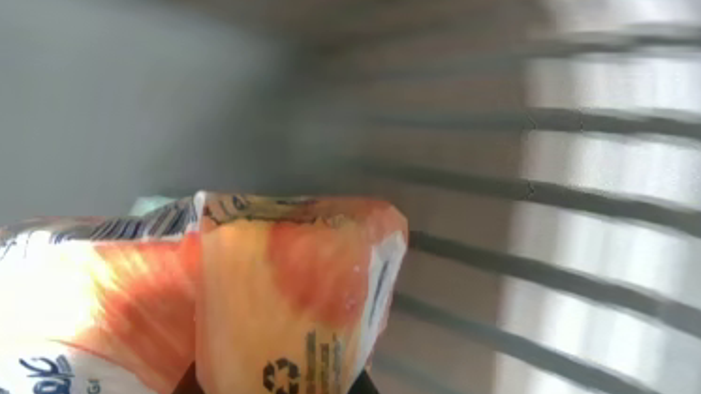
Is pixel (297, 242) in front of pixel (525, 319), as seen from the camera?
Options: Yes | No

Yes

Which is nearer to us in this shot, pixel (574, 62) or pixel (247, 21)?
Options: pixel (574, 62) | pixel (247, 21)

pixel (574, 62)

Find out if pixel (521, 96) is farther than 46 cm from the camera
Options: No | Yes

No

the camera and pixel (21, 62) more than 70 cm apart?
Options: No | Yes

No

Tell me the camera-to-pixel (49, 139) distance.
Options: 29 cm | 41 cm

29 cm

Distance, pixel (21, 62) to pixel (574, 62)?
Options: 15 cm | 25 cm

25 cm

